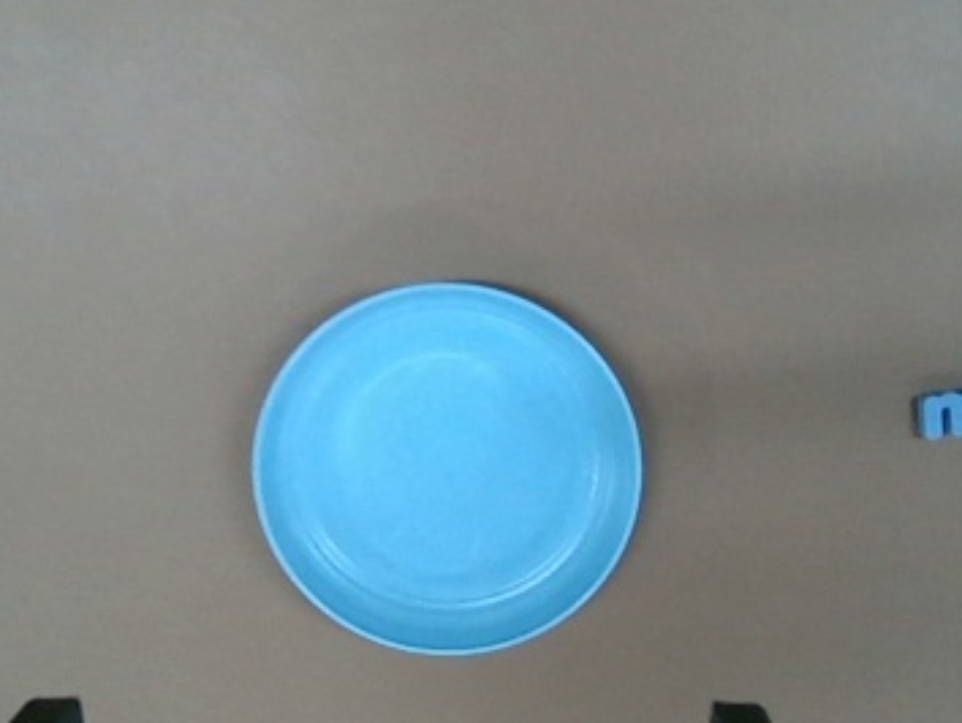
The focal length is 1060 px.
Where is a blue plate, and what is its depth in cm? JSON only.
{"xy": [447, 471], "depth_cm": 56.3}
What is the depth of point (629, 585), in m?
0.580
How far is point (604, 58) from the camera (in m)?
0.525
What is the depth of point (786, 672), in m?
0.589
